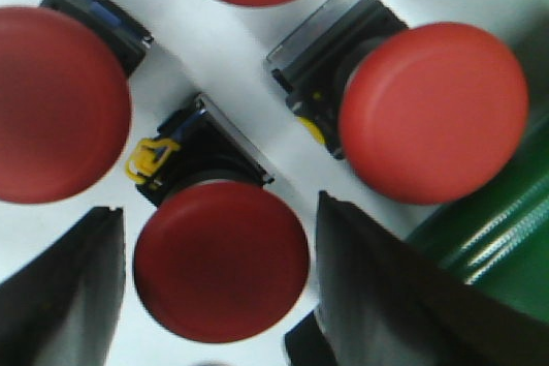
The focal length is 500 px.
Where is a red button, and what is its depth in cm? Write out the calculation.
Pixel: (25, 107)
Edge pixels: (24, 7), (24, 202)
Size in pixels = 202 - 7 = 195 px
Actual size ~ 3.7 cm
Distance from the camera = focal length * actual size / size in pixels = 500 * 3.7 / 195 = 9.5 cm
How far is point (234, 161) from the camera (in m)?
0.150
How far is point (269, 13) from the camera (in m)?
0.167
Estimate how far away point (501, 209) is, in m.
0.120
